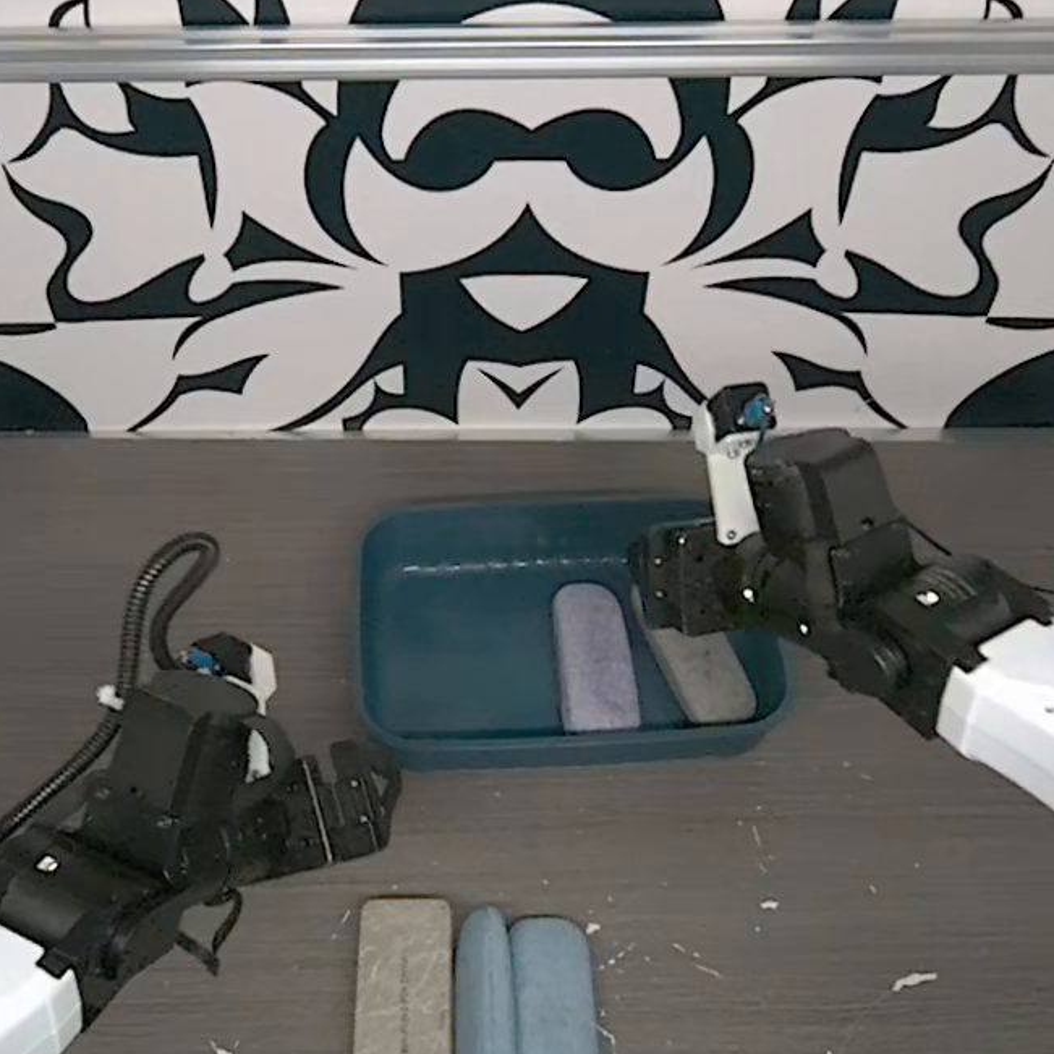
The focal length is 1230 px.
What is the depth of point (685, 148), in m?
1.039
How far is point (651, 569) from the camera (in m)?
0.749
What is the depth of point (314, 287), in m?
1.133
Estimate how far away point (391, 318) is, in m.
1.175
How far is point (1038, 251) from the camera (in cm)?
111.8
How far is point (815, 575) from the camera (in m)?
0.619
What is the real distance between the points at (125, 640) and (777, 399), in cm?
83.2
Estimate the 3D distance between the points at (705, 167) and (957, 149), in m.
0.212
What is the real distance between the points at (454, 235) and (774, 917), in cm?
63.6
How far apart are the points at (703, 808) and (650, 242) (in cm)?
50.4
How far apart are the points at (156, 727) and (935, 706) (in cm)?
37.1
